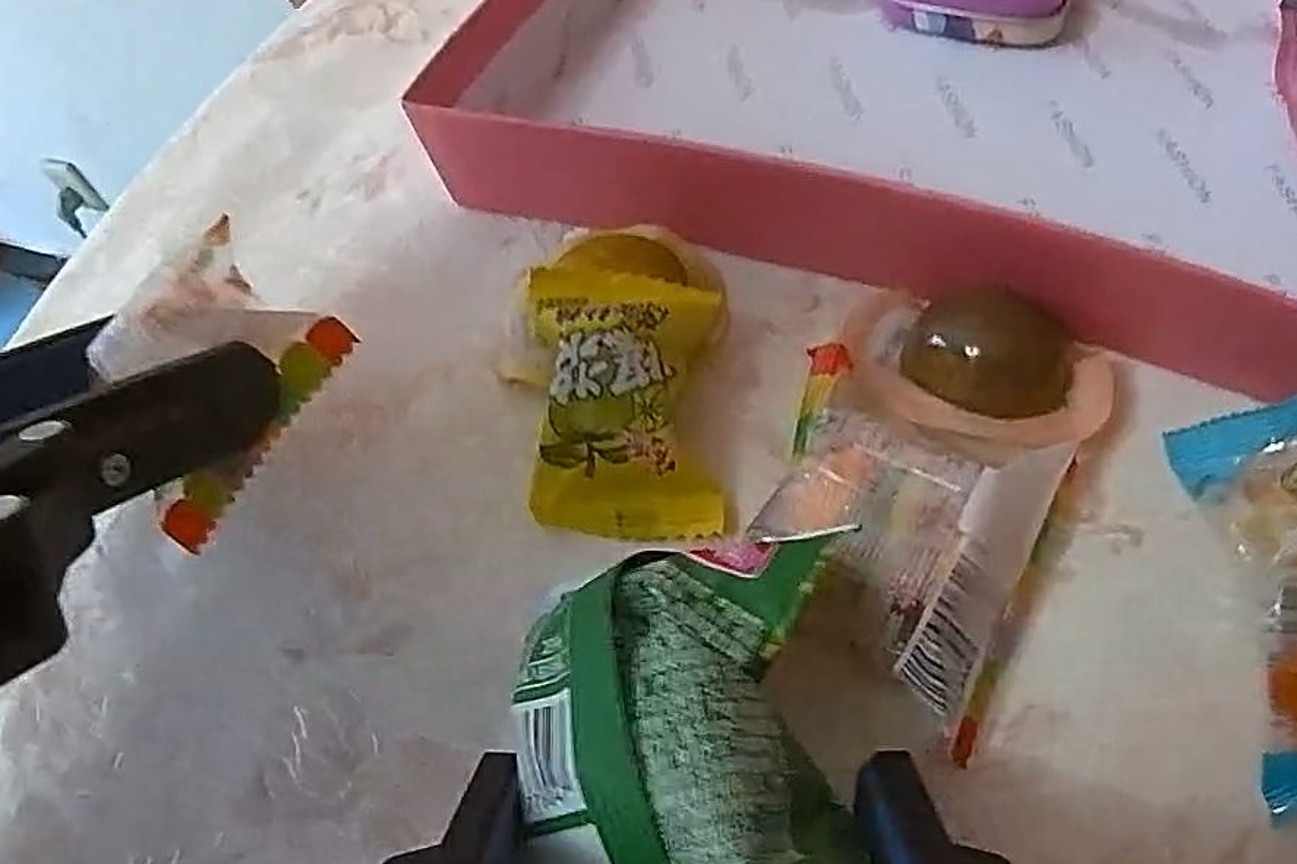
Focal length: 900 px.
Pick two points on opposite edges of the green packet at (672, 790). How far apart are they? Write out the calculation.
Physical size: about 3.6 cm
Edges: (524, 818), (815, 765)
Size in the image = sqrt((815 - 524)^2 + (818 - 765)^2) = 296 px
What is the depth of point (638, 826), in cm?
9.5
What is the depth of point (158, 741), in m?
0.153
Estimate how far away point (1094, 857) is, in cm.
11.6
